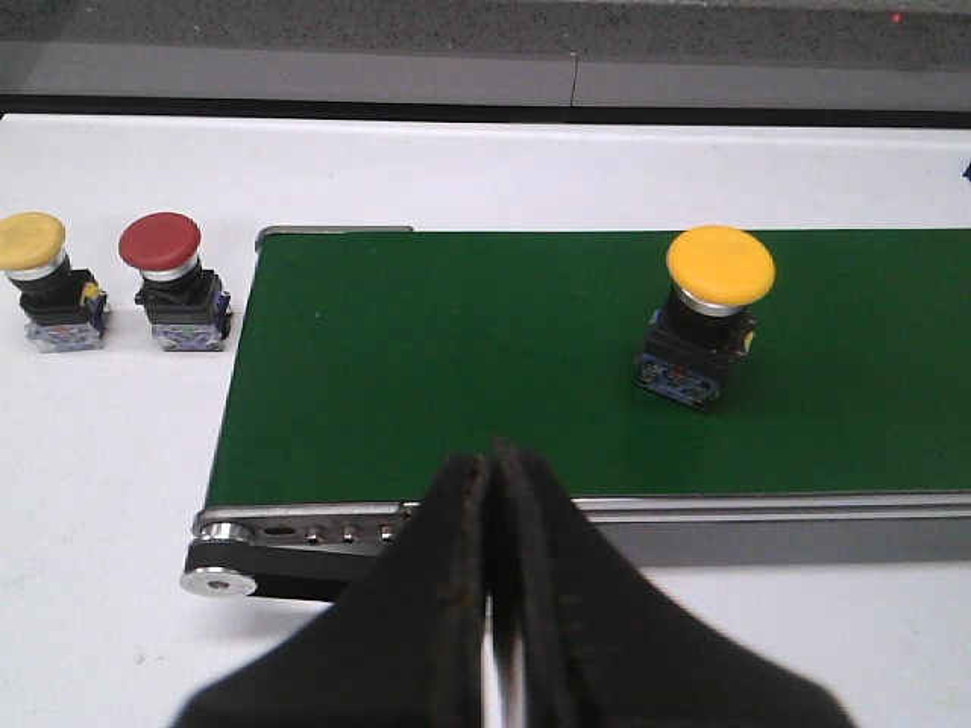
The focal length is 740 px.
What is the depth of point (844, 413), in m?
0.321
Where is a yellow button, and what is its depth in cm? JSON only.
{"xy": [719, 264], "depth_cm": 27.5}
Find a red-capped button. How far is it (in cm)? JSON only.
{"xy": [160, 241], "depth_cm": 36.6}
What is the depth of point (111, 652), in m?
0.317
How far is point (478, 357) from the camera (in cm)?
33.5
